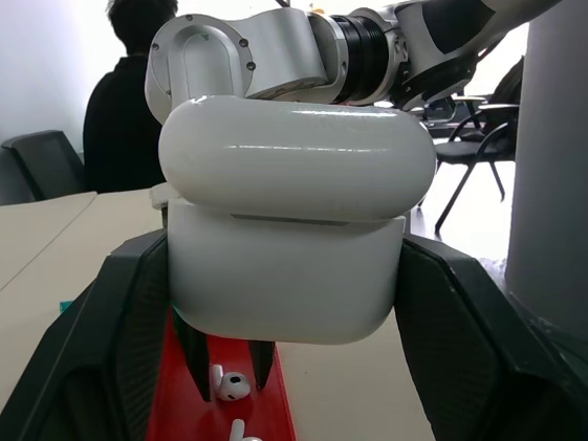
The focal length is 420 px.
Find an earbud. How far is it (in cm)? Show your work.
Location: (233, 388)
Edges: (231, 372), (231, 400)
Apparent size = 400 - 372 = 28 px
Physical size ~ 1.6 cm
Distance from the camera = focal length * physical size / apparent size = 420 * 1.6 / 28 = 24.0 cm
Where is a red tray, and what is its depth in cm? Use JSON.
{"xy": [188, 427], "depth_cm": 23.9}
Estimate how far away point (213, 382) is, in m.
0.264
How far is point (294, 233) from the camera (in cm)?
8.3
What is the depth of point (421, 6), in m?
0.277
